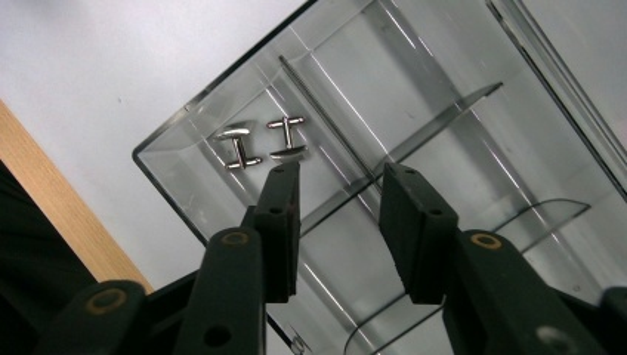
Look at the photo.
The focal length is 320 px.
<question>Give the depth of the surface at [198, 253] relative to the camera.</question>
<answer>0.158 m</answer>
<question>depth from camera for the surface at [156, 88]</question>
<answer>0.148 m</answer>
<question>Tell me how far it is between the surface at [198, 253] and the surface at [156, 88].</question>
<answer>0.081 m</answer>
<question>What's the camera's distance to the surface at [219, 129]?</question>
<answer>0.149 m</answer>
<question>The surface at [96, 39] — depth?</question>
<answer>0.146 m</answer>
